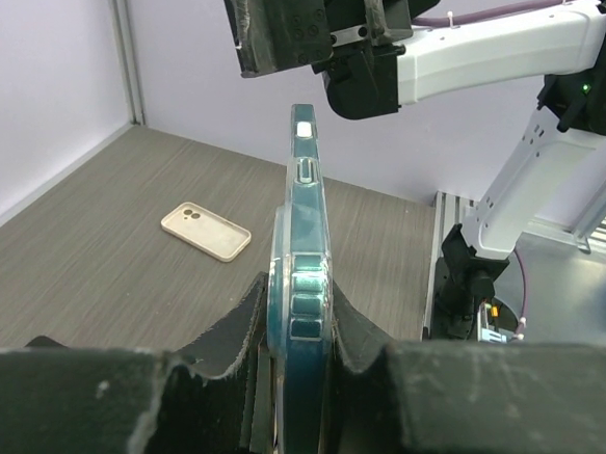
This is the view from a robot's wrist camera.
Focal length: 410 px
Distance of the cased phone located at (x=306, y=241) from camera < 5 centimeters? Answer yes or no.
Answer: no
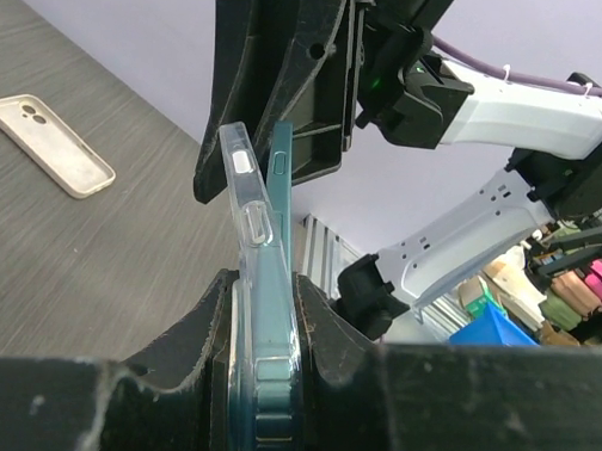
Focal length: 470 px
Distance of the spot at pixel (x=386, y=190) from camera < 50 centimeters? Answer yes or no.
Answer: no
